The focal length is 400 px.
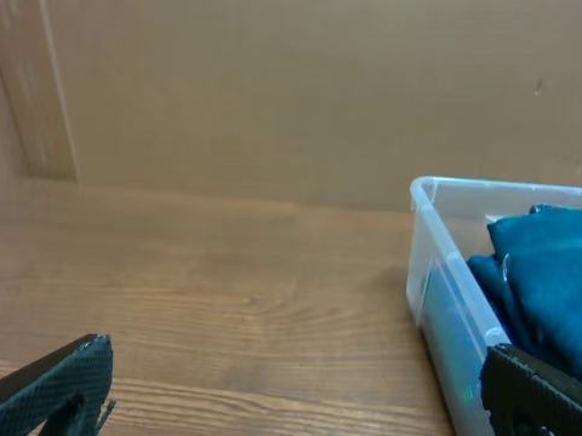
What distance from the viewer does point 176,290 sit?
453 mm

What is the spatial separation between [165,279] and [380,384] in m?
0.268

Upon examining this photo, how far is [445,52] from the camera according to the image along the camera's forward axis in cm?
54.3

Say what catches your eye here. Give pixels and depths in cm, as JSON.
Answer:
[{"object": "brown cardboard wall", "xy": [300, 97], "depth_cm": 58.9}]

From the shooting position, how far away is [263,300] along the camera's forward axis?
1.453ft

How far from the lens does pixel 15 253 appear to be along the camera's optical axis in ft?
1.631

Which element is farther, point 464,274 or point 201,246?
point 201,246

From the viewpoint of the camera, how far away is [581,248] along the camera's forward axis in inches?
13.14

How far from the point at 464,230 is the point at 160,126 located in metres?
0.476

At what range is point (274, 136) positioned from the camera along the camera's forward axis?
24.40 inches

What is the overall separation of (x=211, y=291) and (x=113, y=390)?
0.147 metres

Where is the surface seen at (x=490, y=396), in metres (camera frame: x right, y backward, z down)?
(0.048, -0.092, 0.043)

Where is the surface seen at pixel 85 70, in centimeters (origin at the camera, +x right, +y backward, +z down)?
(-31.2, -60.3, -22.4)

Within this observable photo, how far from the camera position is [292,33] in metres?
0.550

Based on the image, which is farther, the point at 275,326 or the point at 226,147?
the point at 226,147

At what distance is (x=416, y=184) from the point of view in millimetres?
409

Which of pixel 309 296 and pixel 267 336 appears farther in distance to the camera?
pixel 309 296

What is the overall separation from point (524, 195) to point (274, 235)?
31.8 cm
